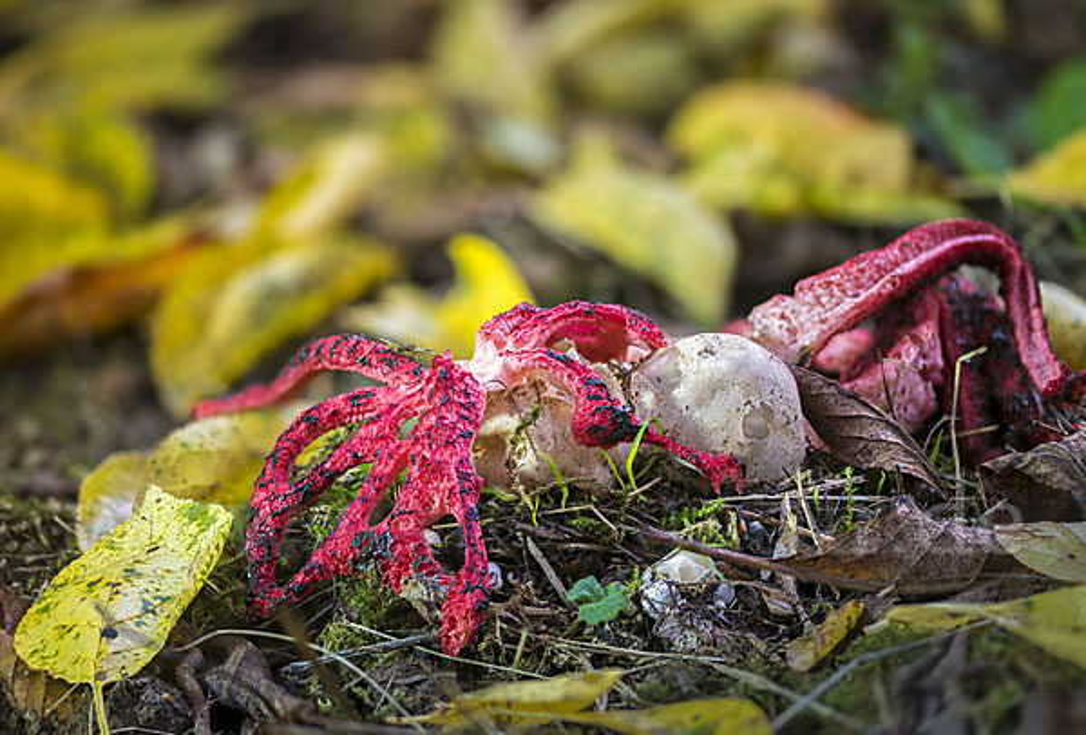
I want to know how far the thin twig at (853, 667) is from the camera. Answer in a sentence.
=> The camera's distance to the thin twig at (853, 667) comes out to 297 mm.
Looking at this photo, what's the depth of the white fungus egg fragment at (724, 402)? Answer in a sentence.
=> From where the picture was taken, the white fungus egg fragment at (724, 402) is about 333 mm away.
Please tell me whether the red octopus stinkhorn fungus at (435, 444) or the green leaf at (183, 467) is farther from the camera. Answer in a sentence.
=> Comparing how far the red octopus stinkhorn fungus at (435, 444) and the green leaf at (183, 467) are from the camera, the farther is the green leaf.
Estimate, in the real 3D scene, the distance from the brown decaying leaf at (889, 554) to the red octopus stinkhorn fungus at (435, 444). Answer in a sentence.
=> distance from the brown decaying leaf at (889, 554) to the red octopus stinkhorn fungus at (435, 444) is roughly 99 mm
